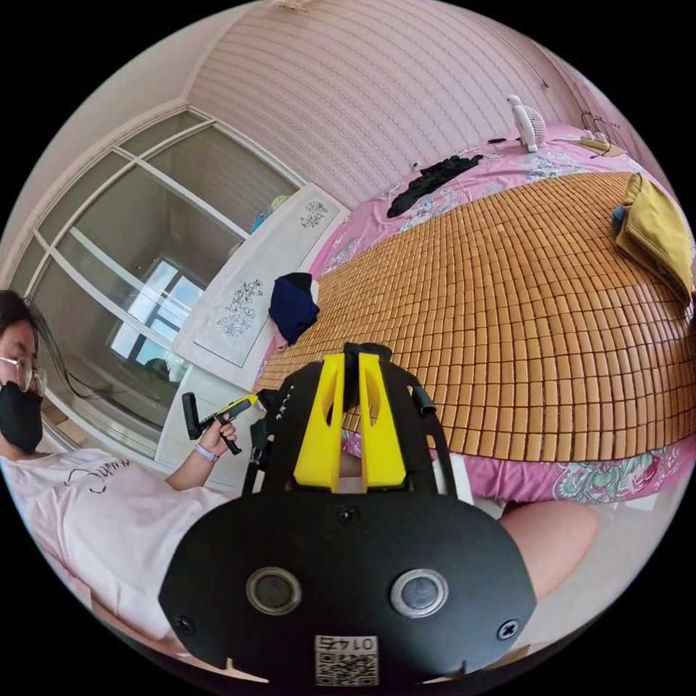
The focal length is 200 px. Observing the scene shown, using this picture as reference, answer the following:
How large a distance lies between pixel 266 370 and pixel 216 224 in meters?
1.22

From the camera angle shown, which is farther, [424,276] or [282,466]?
[424,276]

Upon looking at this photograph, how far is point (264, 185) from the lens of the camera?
1578 mm

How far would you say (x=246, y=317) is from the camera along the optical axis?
1.19m

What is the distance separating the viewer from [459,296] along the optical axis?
17.11 inches

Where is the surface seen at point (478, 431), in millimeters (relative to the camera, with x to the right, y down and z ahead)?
(206, 123, 272)

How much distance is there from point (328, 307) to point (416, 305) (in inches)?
19.29

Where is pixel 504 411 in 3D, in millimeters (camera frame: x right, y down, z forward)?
(245, 89, 257)

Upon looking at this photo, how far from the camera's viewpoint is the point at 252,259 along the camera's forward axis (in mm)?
1240

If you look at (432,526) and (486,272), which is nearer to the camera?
(432,526)

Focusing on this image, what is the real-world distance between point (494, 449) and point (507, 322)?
233mm

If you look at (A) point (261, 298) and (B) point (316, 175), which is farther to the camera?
(B) point (316, 175)

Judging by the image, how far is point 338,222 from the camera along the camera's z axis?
170.4 centimetres

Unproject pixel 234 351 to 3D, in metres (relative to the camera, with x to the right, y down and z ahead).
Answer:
(-0.701, -0.016, 1.134)

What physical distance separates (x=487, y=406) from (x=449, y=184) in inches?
43.38

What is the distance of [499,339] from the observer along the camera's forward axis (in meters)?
0.32

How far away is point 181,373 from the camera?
3.517ft

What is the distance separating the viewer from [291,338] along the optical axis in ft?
3.17

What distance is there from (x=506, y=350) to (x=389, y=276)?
0.49 meters

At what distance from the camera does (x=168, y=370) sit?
1.03 m

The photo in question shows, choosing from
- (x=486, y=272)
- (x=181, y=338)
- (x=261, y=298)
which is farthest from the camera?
(x=261, y=298)

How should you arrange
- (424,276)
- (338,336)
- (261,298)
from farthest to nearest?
(261,298)
(338,336)
(424,276)

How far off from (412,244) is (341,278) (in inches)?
16.59
